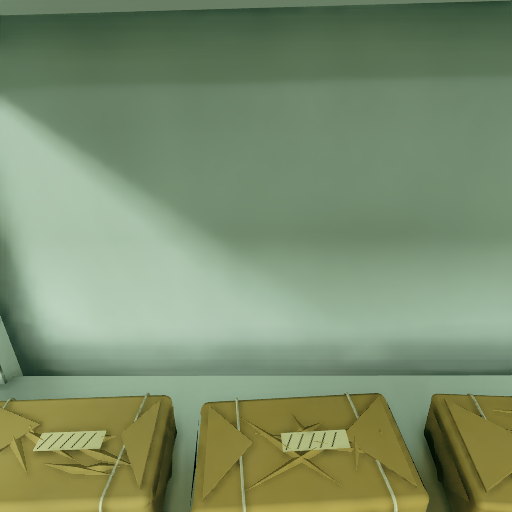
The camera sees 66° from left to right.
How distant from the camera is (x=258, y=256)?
401 millimetres

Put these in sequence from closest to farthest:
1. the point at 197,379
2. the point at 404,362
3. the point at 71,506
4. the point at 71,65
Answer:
1. the point at 71,506
2. the point at 71,65
3. the point at 197,379
4. the point at 404,362

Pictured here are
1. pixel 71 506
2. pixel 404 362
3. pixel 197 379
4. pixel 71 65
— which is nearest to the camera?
pixel 71 506

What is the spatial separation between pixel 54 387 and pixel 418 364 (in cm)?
40.8

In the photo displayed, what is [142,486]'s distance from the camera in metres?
0.271

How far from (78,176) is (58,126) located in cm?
4.6

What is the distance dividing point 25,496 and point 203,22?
0.367 metres

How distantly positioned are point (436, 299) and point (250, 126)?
0.867 feet

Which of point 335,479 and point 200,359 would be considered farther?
point 200,359

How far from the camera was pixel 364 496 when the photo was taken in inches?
10.27

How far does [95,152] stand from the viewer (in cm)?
35.7

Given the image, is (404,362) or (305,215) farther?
(404,362)

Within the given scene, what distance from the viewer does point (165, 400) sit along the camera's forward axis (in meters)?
0.339

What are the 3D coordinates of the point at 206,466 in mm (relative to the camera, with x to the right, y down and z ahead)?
(-35, 149, 280)

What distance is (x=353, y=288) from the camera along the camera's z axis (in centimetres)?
41.6

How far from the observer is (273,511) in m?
0.256

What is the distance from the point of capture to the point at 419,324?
43.5 cm

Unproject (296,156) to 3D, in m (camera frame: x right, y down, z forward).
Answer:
(0.036, -0.090, 0.355)

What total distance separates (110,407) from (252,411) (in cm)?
12.0

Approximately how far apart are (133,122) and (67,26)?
8.4 centimetres

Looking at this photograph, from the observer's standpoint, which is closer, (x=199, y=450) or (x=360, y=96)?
(x=199, y=450)

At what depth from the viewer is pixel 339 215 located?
0.380m

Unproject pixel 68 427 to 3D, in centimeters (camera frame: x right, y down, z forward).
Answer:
(-15.0, 13.7, 31.6)
